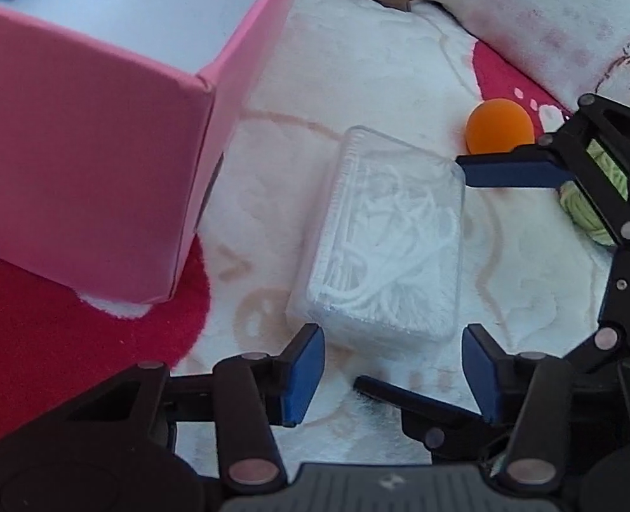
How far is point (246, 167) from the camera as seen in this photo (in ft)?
0.65

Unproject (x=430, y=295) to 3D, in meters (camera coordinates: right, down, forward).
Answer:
(0.042, 0.015, 0.170)

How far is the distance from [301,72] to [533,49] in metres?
0.19

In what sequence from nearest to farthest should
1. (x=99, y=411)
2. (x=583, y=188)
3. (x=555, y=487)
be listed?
(x=555, y=487)
(x=99, y=411)
(x=583, y=188)

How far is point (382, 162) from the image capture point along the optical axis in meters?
0.19

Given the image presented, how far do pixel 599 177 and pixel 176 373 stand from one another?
0.539 feet

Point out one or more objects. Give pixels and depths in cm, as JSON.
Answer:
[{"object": "orange ball", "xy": [498, 124], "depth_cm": 23.7}, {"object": "fleecy blanket", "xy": [512, 277], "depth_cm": 22.2}]

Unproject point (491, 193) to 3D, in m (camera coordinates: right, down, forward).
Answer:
(0.095, -0.034, 0.243)

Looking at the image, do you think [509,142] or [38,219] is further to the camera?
[509,142]

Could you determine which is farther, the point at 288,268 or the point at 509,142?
the point at 509,142

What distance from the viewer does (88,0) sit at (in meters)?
0.20

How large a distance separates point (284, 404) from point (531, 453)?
0.198ft

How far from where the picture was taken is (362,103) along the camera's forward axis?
0.782ft

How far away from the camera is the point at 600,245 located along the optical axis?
0.860ft

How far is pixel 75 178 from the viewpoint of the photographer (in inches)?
3.41

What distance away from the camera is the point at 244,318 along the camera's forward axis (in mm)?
169

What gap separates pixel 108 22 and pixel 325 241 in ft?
0.51

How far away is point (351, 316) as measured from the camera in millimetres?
158
